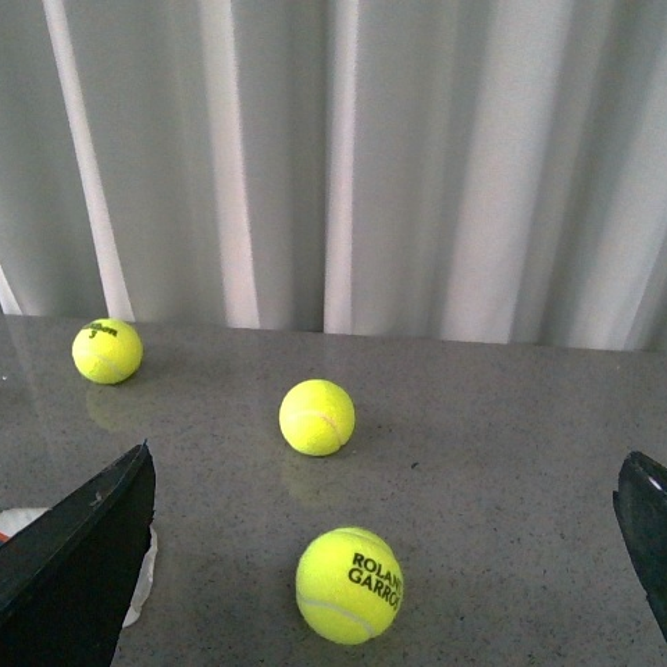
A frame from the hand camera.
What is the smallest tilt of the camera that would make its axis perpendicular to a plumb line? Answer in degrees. About 29°.
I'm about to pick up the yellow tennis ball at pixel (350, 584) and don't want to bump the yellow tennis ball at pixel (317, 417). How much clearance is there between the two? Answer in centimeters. About 12.6cm.
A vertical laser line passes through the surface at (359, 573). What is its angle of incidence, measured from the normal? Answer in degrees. About 31°.
